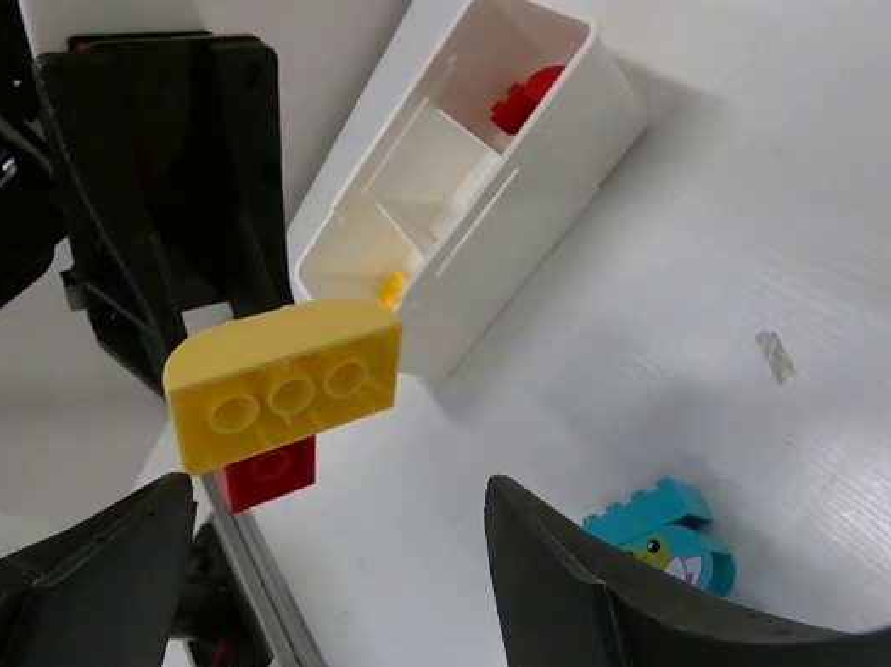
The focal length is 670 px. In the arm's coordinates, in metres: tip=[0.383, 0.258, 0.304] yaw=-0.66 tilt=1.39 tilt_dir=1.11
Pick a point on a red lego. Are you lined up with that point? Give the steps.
Red lego: at (282, 470)
Going straight down, the gripper lands at: (776, 605)
Gap right in the image ≈ -0.059 m
Gap up in the image ≈ 0.024 m
Image right, in the arm's axes = (cos(yaw), sin(yaw)) = (cos(-0.66), sin(-0.66)) = (0.790, -0.613)
Image up, in the arm's axes = (-sin(yaw), cos(yaw)) = (0.613, 0.790)
Move = gap right · image right + gap up · image up = -0.059 · (0.790, -0.613) + 0.024 · (0.613, 0.790) = (-0.032, 0.055) m
Target = tip + move = (0.383, 0.258) + (-0.032, 0.055) = (0.351, 0.313) m
Length of the move = √((-0.032)² + 0.055²) = 0.064 m
Lined up (within 0.02 m)? 0.064 ≥ 0.02, so no
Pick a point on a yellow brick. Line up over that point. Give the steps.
Yellow brick: at (267, 381)
Going straight down, the gripper lands at: (776, 605)
Gap right in the image ≈ -0.016 m
Gap up in the image ≈ 0.028 m
Image right, in the arm's axes = (cos(yaw), sin(yaw)) = (cos(-0.66), sin(-0.66)) = (0.790, -0.613)
Image up, in the arm's axes = (-sin(yaw), cos(yaw)) = (0.613, 0.790)
Move = gap right · image right + gap up · image up = -0.016 · (0.790, -0.613) + 0.028 · (0.613, 0.790) = (0.005, 0.032) m
Target = tip + move = (0.383, 0.258) + (0.005, 0.032) = (0.388, 0.290) m
Length of the move = √(0.005² + 0.032²) = 0.032 m
Lined up before the move (within 0.02 m)? 0.032 ≥ 0.02, so no
